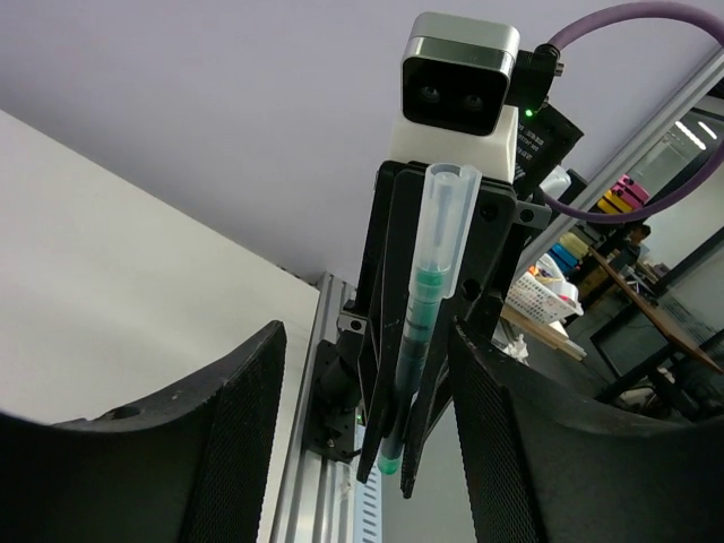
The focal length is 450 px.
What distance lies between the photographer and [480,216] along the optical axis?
0.180 m

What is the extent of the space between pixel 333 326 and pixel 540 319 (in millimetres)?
642

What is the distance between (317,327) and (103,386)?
1.098 feet

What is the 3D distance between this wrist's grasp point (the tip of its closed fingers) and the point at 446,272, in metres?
0.038

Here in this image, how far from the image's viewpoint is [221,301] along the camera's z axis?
643 millimetres

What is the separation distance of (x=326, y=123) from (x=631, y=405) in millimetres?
4129

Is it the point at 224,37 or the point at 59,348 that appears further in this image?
the point at 224,37

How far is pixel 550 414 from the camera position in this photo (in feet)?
0.237

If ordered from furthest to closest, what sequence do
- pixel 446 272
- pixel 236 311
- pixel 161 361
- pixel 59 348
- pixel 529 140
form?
pixel 236 311
pixel 161 361
pixel 59 348
pixel 529 140
pixel 446 272

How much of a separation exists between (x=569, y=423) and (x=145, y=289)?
0.600m

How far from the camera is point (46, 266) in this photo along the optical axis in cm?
50.9

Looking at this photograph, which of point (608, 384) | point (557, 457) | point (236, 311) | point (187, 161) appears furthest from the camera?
point (608, 384)

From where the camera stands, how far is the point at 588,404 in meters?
0.079

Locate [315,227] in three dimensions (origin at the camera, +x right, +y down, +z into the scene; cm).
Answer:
(-9.9, -8.4, 82.1)

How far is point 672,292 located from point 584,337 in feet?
2.942

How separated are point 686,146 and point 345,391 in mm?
5387

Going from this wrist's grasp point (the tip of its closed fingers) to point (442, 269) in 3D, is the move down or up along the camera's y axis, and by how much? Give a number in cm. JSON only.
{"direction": "up", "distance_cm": 2.0}

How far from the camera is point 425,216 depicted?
11.9 centimetres

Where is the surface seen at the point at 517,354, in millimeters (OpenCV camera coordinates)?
(370, 201, 1100)

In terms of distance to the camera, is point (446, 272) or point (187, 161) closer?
point (446, 272)

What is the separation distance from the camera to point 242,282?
2.309ft

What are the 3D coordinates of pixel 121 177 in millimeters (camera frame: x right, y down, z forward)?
(-435, -170, 775)

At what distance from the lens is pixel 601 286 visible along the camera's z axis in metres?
4.184

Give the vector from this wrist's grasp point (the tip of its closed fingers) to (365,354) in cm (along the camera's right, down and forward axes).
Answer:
(0.0, 2.3, 7.8)

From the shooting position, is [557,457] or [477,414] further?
[477,414]

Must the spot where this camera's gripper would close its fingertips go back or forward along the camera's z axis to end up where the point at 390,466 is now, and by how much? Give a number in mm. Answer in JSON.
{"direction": "forward", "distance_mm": 24}

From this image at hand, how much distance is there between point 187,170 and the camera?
0.769 m
